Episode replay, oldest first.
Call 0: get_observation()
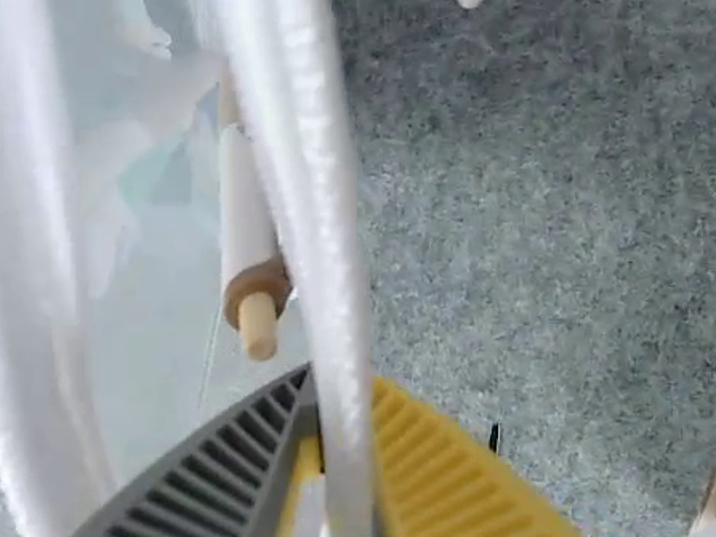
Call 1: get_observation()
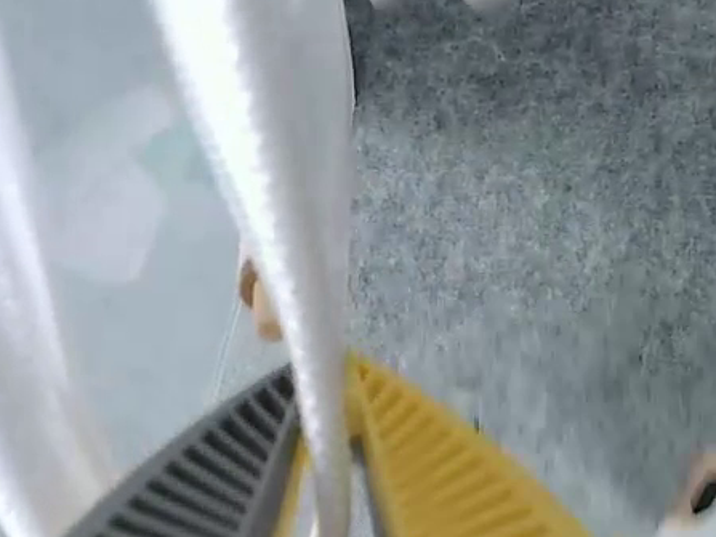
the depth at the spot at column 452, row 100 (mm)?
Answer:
264 mm
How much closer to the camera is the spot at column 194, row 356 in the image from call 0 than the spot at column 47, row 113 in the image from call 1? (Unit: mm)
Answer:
65 mm
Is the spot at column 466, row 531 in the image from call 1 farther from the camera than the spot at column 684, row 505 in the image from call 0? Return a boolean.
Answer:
false
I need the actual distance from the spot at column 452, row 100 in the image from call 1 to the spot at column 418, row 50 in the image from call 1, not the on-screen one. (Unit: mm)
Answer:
22 mm
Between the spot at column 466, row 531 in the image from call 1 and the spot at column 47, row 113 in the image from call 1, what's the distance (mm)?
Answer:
271 mm
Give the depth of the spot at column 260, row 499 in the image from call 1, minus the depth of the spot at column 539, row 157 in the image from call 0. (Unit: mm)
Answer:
-182 mm
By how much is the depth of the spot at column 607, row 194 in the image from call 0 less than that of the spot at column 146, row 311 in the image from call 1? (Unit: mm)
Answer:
70 mm
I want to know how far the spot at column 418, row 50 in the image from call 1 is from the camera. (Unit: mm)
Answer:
266 mm
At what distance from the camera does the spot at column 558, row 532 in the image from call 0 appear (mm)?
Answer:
65 mm
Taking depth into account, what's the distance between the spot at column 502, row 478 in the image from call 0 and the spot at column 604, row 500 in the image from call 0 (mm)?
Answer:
210 mm
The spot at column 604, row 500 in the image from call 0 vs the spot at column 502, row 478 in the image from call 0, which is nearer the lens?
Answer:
the spot at column 502, row 478 in the image from call 0
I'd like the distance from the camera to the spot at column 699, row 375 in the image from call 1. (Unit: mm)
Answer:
247 mm
